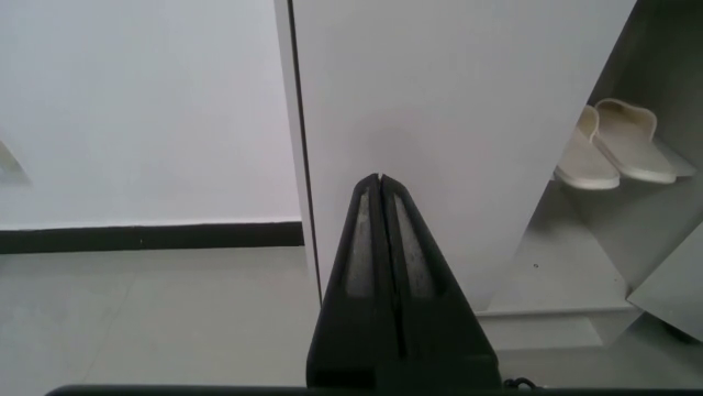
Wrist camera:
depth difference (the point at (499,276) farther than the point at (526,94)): 0.181 m.
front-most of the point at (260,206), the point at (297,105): The point at (297,105).
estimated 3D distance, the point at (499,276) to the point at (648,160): 0.233 m.
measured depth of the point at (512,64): 0.276 m.
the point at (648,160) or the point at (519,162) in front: The point at (519,162).
